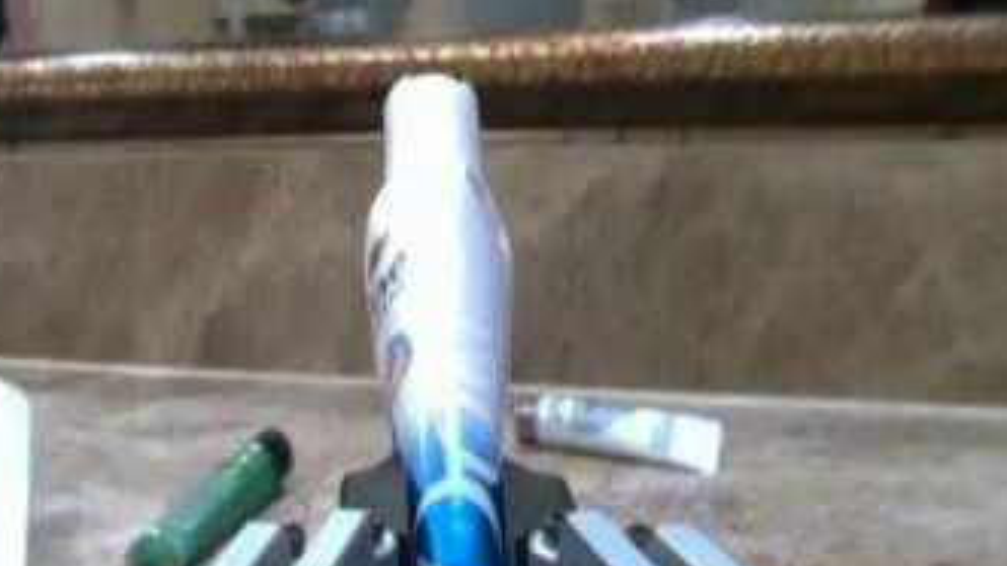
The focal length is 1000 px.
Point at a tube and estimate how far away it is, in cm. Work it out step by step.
Location: (439, 305)
Edges: (376, 344), (510, 343)
Size in pixels = sqrt((510 - 376)**2 + (344 - 343)**2) = 134 px
Physical size ~ 2.9 cm
Depth = focal length * physical size / size in pixels = 1000 * 2.9 / 134 = 21.6 cm
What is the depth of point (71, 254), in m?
0.748
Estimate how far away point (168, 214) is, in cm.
72.4
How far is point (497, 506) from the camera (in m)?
0.190
